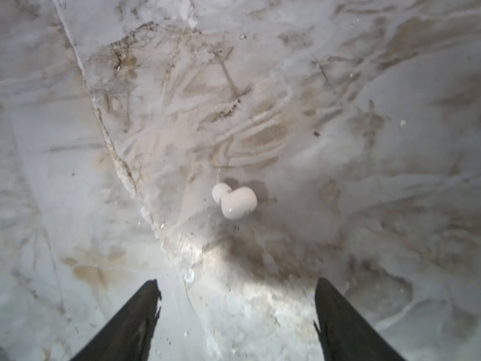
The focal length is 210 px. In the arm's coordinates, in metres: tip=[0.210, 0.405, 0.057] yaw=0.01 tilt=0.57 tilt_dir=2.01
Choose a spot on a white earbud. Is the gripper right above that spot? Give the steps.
White earbud: pixel (238, 202)
Where the gripper would land: (250, 259)
Offset right in the picture ≈ -0.004 m
Offset up in the picture ≈ 0.034 m
Picture right, in the arm's axes = (cos(yaw), sin(yaw)) = (cos(0.01), sin(0.01)) = (1.000, 0.010)
Picture up, in the arm's axes = (-sin(yaw), cos(yaw)) = (-0.010, 1.000)
Move = offset right × picture right + offset up × picture up = -0.004 × (1.000, 0.010) + 0.034 × (-0.010, 1.000) = (-0.004, 0.034) m
Goal = tip + move = (0.210, 0.405) + (-0.004, 0.034) = (0.206, 0.439) m
Length of the move = √((-0.004)² + 0.034²) = 0.034 m
Lined up (within 0.02 m)? 0.034 ≥ 0.02, so no
